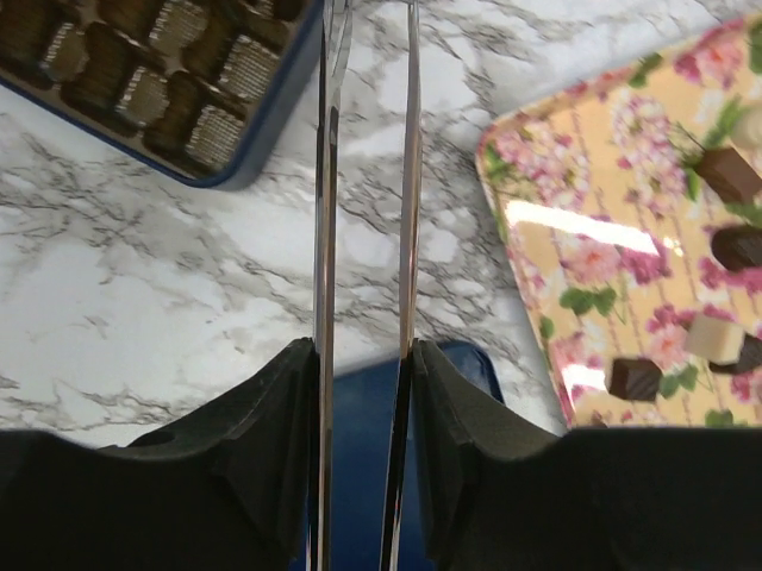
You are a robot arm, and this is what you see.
1. Sliding the camera sideways to get the floral tray at (607,214) out of the shot quickest, which way should it move, right or left?
left
2. If someone looks at a mirrored copy of this photo, which side, right or left, should they search for the floral tray at (607,214)?
left
